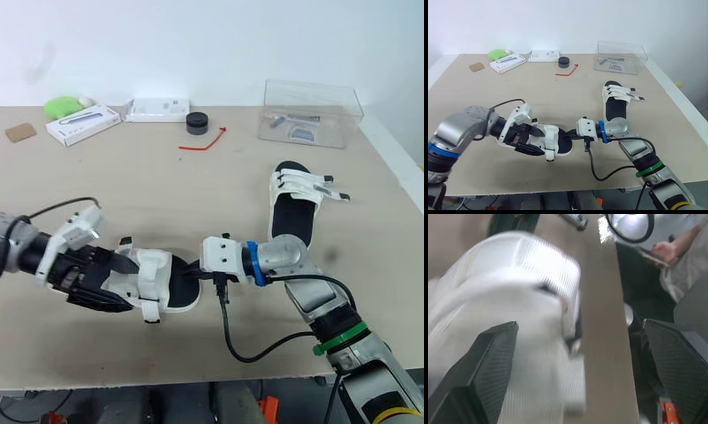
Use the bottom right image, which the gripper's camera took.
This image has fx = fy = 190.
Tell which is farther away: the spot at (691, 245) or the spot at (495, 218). Looks like the spot at (691, 245).
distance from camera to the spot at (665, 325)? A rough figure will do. Looks like 0.08 m.
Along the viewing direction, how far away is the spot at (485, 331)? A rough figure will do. I'd estimate 0.08 m.
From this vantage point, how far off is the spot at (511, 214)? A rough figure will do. The depth is 0.14 m.
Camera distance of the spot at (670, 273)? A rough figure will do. Approximately 0.82 m.
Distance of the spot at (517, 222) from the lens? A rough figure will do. Its depth is about 0.14 m.
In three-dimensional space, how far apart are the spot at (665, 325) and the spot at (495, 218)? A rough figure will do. They're about 0.14 m apart.
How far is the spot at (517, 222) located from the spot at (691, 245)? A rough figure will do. Estimated: 0.90 m.
